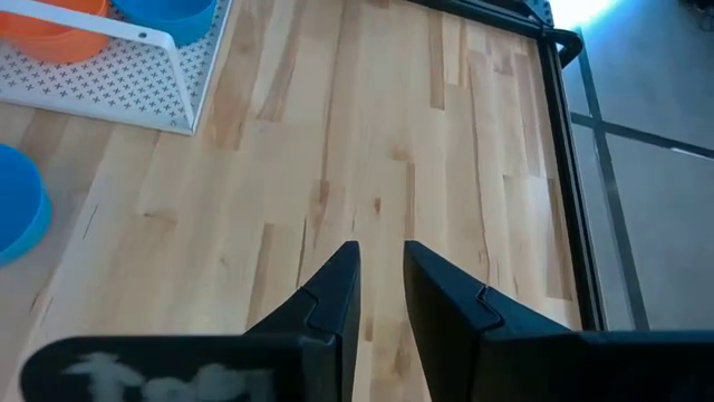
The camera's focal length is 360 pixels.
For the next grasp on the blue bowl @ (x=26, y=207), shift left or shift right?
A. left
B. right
A
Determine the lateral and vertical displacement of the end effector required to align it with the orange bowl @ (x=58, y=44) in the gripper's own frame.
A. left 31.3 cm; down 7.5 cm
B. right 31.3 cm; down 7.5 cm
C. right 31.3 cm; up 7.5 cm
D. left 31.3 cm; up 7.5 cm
D
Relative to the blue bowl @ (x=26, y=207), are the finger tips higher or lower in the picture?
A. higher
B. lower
B
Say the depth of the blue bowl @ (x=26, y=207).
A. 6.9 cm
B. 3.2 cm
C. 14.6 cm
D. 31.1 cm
D
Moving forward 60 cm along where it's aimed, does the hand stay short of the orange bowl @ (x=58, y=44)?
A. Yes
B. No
B
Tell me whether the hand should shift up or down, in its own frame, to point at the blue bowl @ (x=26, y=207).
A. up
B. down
B
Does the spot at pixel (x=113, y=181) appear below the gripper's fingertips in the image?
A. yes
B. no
B
